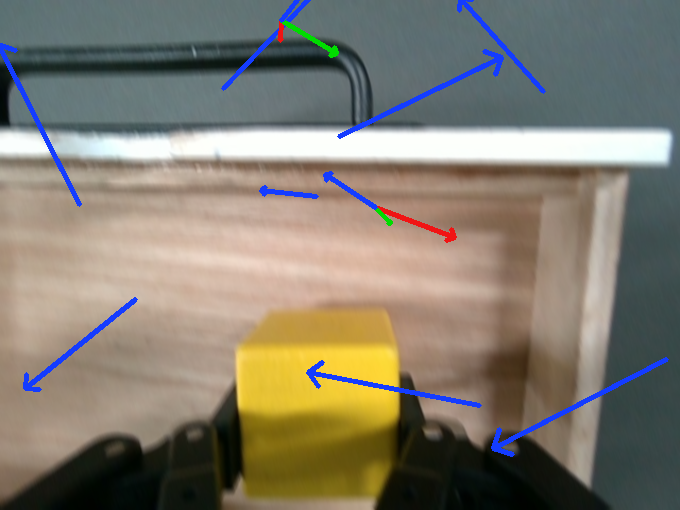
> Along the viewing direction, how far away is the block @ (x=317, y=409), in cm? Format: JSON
{"estimate_cm": 12.1}
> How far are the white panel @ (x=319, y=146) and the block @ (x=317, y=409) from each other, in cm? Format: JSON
{"estimate_cm": 7.9}
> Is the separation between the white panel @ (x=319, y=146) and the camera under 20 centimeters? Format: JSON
{"estimate": true}
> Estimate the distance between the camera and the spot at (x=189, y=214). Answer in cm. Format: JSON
{"estimate_cm": 20.7}
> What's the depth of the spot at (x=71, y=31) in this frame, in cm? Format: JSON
{"estimate_cm": 29.6}
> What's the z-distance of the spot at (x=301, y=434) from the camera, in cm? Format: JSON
{"estimate_cm": 12.2}
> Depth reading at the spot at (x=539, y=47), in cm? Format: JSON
{"estimate_cm": 26.1}
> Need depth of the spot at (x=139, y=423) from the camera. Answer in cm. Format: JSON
{"estimate_cm": 22.7}
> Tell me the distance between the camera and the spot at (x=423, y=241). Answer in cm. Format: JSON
{"estimate_cm": 19.4}
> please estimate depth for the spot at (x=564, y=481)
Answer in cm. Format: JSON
{"estimate_cm": 9.2}
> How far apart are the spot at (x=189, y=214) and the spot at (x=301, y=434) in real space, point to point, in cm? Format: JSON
{"estimate_cm": 13.0}
